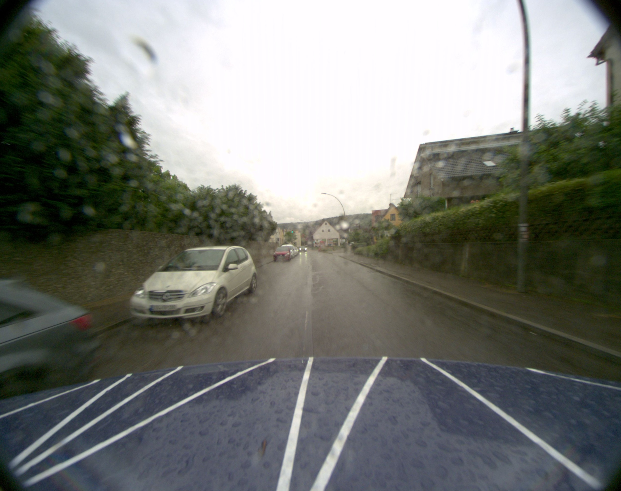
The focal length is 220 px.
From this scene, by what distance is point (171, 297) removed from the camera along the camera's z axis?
4.26 m

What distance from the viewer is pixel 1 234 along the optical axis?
13.6 feet

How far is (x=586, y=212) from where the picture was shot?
483cm

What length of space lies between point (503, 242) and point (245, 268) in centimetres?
786

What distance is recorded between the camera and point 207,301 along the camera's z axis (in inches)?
174

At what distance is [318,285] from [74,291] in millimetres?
7374

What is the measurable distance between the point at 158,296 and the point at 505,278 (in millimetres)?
9009

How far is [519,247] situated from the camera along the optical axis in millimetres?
5989

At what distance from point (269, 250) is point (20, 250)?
1114 inches

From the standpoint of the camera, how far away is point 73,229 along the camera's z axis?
510 cm

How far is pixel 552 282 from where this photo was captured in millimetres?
5190

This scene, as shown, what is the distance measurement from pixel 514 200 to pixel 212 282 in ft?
29.3

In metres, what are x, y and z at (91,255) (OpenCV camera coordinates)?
(-6.40, 0.23, 6.33)

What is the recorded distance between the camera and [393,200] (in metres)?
40.5

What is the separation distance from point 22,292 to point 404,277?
11.7m

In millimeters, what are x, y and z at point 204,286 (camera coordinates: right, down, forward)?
(-2273, 812, 4638)

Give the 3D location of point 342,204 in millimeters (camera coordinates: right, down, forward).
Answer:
(4943, -6939, 35269)

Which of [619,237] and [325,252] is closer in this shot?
[619,237]

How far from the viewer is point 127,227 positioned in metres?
11.4

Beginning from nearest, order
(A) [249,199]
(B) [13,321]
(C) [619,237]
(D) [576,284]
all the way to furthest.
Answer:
(B) [13,321], (C) [619,237], (D) [576,284], (A) [249,199]

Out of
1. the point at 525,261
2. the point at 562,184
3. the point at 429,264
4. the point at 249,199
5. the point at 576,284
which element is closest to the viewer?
the point at 576,284

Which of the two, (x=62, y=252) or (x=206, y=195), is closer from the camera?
(x=62, y=252)

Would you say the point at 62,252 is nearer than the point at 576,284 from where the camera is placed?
No
